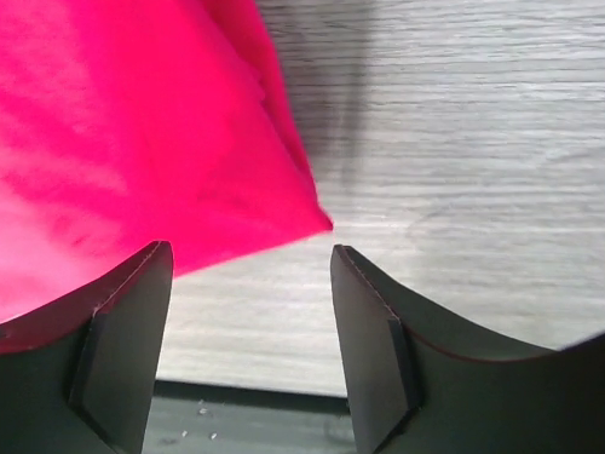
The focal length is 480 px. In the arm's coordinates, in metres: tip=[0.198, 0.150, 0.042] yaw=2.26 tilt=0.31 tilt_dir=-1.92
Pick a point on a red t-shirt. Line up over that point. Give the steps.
Red t-shirt: pixel (51, 88)
Spot straight below the gripper: (253, 235)
Offset right in the picture ≈ -0.063 m
Offset up in the picture ≈ 0.045 m
Picture right, in the arm's axes = (cos(yaw), sin(yaw)) = (cos(2.26), sin(2.26)) = (-0.636, 0.772)
Picture up, in the arm's axes = (-sin(yaw), cos(yaw)) = (-0.772, -0.636)
Move = offset right · picture right + offset up · picture up = -0.063 · (-0.636, 0.772) + 0.045 · (-0.772, -0.636) = (0.005, -0.077) m
Target = tip + move = (0.198, 0.150) + (0.005, -0.077) = (0.203, 0.073) m
Distance to move = √(0.005² + (-0.077)²) = 0.077 m
Lined up before the move (within 0.02 m)? 0.077 ≥ 0.02, so no
